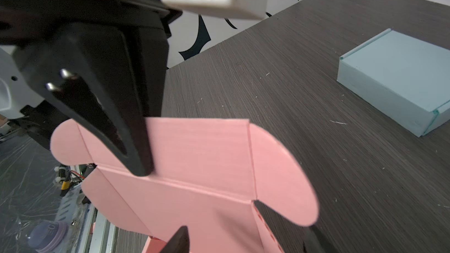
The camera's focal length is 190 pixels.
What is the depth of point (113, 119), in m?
0.097
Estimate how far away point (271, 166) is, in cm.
7.5
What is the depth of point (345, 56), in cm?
30.5
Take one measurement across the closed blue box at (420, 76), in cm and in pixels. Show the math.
True size ≈ 12.4 cm
Opposite edges: (403, 127), (431, 44)
Apparent size = √((431 - 403)² + (127 - 44)²) = 88 px
